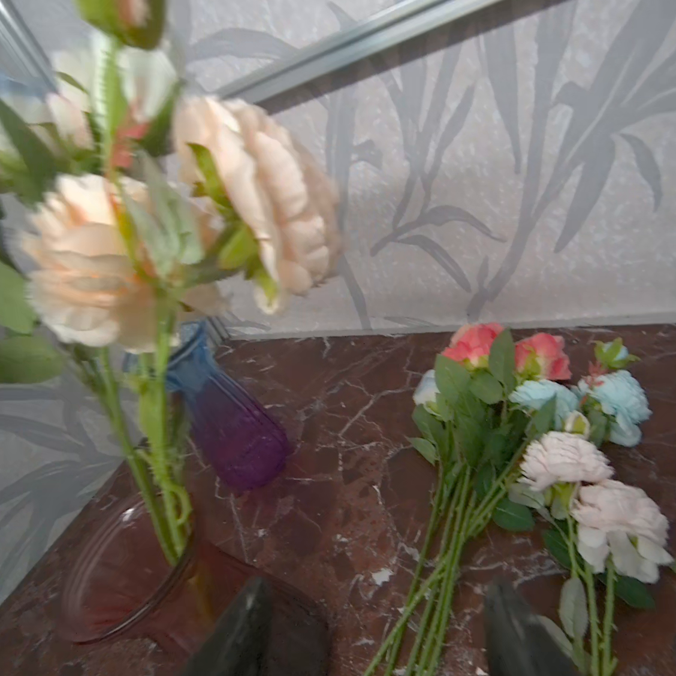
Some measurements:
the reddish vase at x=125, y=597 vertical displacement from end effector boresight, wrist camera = down 16.3 centimetres
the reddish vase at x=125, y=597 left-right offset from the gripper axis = left 16.0 centimetres
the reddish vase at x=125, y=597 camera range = 26.7 centimetres
